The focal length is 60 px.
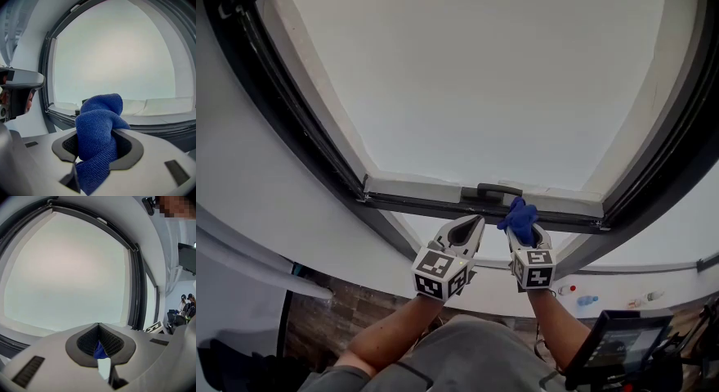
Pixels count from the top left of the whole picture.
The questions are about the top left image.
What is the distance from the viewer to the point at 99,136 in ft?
0.208

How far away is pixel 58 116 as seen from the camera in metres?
0.292

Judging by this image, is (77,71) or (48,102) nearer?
(77,71)

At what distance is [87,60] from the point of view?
8.64 inches

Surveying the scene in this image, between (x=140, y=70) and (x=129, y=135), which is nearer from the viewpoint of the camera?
(x=129, y=135)

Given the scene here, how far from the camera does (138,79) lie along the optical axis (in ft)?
0.478

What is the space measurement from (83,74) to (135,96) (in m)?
0.222

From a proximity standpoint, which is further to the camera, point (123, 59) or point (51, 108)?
point (51, 108)

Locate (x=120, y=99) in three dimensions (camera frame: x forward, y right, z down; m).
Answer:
(0.095, 0.038, 0.003)

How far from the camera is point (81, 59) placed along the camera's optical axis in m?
0.235

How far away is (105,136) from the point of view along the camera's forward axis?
6.6 centimetres

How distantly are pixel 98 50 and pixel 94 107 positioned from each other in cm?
22.7

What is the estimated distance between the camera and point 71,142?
0.210ft

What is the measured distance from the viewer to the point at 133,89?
157 mm

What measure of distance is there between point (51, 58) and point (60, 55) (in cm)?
17.2

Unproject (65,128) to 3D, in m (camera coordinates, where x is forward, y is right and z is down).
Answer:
(0.275, -0.185, 0.174)

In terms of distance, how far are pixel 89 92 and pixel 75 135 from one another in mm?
182
